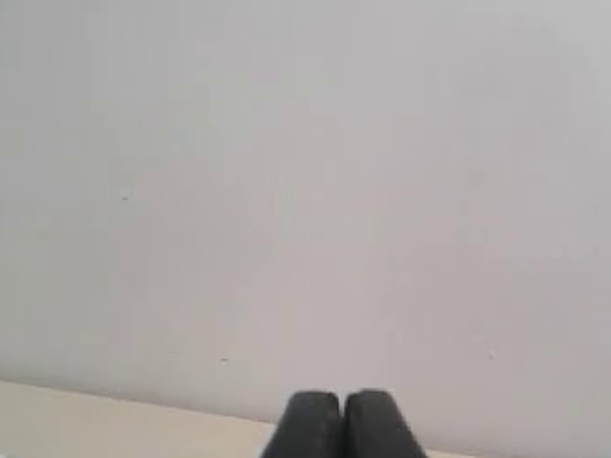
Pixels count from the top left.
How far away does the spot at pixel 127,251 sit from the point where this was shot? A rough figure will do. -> 72 cm
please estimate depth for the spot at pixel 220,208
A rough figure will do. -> 70 cm
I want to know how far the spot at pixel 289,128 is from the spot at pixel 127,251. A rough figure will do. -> 16 cm
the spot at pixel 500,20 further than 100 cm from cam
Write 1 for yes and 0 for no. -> 0
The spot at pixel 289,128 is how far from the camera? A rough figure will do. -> 68 cm
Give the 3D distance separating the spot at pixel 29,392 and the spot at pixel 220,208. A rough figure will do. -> 21 cm
